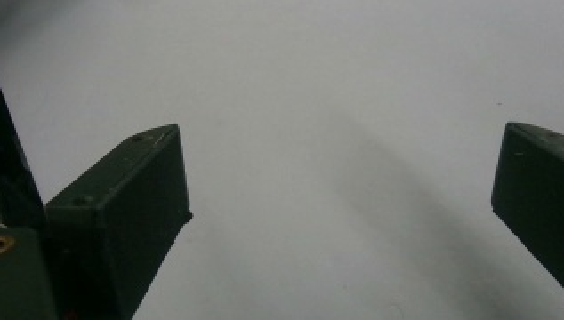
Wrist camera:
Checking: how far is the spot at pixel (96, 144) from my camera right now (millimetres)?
234 millimetres.
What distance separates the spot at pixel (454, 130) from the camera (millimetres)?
149 millimetres.
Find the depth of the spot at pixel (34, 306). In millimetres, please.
55 millimetres.
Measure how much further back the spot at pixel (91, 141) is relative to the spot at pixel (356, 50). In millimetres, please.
50 millimetres.
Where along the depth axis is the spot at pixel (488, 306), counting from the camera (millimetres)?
118 millimetres.
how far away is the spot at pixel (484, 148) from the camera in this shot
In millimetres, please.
140 millimetres.
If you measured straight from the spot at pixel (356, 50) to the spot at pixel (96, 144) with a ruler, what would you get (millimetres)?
158 millimetres.
